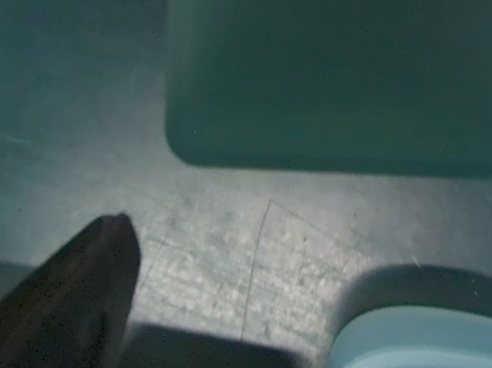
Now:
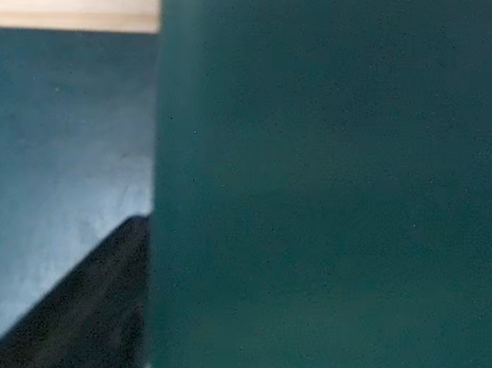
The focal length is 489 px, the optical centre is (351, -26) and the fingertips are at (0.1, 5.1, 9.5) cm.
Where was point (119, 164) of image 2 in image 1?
[134, 48]
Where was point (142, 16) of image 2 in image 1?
out of view
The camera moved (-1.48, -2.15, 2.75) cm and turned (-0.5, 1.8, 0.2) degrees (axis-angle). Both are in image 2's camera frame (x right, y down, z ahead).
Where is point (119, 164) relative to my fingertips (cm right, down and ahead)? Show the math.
Match in image 1: (134, 48)
Lens distortion: small
Corrected for the turn = (134, 48) rotated by (0.5, -1.8, -0.2) degrees = (116, 45)
Shift in y = 45 − 164 = -119 px
Pixels from centre = 45 − (-26) = 71 px
Depth = (focal length × move down − pixels from centre × move ahead) ÷ shift = (489 × (-2.15) − 71 × 2.75) ÷ (-119) = (-1051.35 − 195.25) ÷ (-119) = -1246.6 ÷ (-119) = 10.5 cm
Right of the camera ≈ -5.0 cm
Down from the camera ≈ 3.8 cm
From the fingertips = (right, down, depth) − fingertips = (-5.0, 3.8, 10.5) − (0.1, 5.1, 9.5) = (-5.1, -1.3, 1.0) cm
Would closing now pinch that exact spot? no
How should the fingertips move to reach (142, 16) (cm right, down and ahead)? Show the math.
Match in image 1: out of view, so can't triangulate
Depth ≈ 8.5 cm
Right of the camera = (x − centre x) × depth ÷ focal length = (142 − 351) × 8.5 ÷ 489 = -3.6 cm
Down from the camera = (y − centre y) × depth ÷ focal length = (16 − (-26)) × 8.5 ÷ 489 = 0.7 cm
From the fingertips = (right, down, depth) − fingertips = (-3.6, 0.7, 8.5) − (0.1, 5.1, 9.5) = (-3.7, -4.4, -1.0) cm
Would closing now pinch that exact spot? no
